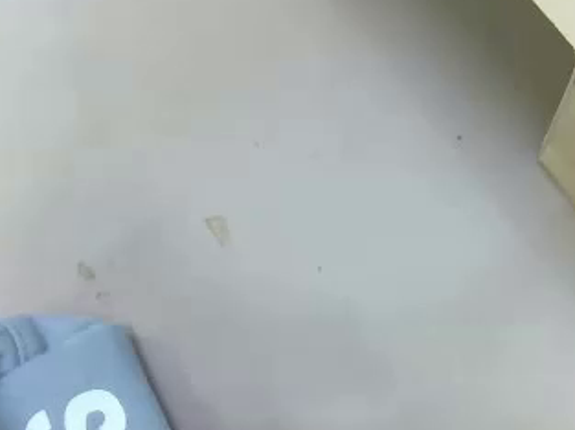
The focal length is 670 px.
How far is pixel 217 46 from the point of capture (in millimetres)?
283

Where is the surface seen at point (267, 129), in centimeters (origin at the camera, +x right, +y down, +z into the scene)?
(-0.8, -3.5, 26.9)

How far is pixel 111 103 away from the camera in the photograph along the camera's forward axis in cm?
28.9

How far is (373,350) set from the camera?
9.45 inches

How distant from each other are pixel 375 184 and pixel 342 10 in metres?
0.079

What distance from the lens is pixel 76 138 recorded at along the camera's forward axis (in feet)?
0.949

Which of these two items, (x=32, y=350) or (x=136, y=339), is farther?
(x=136, y=339)

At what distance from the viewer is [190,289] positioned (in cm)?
26.1

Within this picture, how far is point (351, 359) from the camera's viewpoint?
0.791 feet

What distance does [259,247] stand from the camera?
10.17 inches

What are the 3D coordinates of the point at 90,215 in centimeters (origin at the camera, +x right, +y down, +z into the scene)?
(-8.5, -0.1, 27.9)

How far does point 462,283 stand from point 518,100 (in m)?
0.077

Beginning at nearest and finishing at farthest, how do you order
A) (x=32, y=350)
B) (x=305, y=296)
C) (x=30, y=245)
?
(x=32, y=350) → (x=305, y=296) → (x=30, y=245)

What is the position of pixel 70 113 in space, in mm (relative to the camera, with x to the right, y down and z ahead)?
(-99, -48, 293)

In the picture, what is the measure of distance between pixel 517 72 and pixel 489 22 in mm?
25

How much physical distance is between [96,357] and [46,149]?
11.0 centimetres

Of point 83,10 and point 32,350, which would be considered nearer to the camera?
point 32,350

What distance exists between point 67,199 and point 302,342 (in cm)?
12.2

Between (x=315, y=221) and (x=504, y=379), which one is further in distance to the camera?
(x=315, y=221)

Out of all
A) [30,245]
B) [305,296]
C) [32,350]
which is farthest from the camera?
[30,245]

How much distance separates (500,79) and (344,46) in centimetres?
6.5

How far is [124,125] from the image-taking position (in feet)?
0.934

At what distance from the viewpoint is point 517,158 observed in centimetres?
24.4
